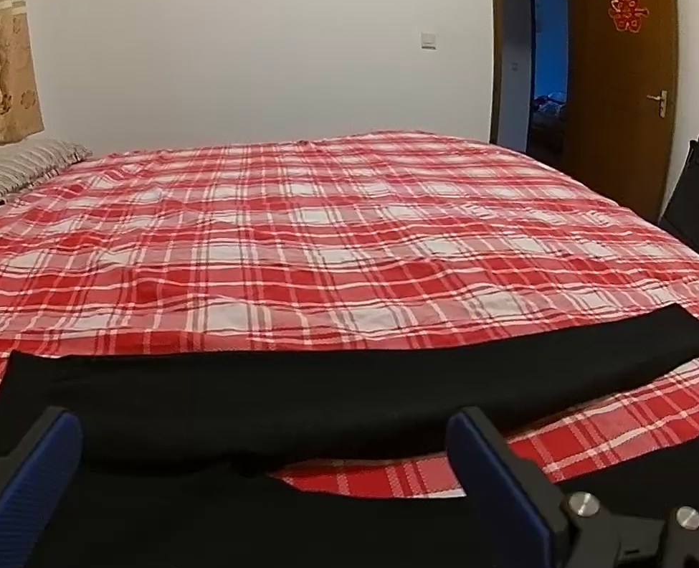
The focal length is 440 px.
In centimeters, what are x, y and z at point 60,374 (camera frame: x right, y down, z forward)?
(-25.4, 8.2, 32.5)

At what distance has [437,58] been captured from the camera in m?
2.072

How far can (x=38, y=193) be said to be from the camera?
2.655 feet

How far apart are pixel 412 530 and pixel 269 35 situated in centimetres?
203.9

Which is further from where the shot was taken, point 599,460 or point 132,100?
point 132,100

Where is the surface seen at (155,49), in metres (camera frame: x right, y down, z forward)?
(-0.812, -1.063, 1.619)

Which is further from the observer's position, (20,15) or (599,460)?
(20,15)

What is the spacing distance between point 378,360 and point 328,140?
43.31 inches

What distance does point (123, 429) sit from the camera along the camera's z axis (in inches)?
11.20

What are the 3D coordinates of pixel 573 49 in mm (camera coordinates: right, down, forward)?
(1569, -1510, 2349)

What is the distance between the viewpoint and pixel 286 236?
2.073 feet

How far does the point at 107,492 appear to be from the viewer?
0.759 feet

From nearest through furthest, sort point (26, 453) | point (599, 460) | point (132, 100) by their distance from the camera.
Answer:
point (26, 453) → point (599, 460) → point (132, 100)

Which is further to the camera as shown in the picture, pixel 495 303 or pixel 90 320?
pixel 495 303

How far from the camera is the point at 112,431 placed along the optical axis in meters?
0.280

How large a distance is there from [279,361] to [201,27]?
1.847m

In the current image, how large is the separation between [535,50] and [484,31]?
5.939 feet

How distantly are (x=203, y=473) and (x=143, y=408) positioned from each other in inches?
3.22

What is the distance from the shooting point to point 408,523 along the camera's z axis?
0.241m

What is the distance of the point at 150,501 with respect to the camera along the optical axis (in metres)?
0.233

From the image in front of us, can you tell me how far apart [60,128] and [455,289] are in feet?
6.341

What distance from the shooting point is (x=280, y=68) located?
185.8 centimetres

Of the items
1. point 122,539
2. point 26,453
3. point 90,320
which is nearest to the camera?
point 26,453
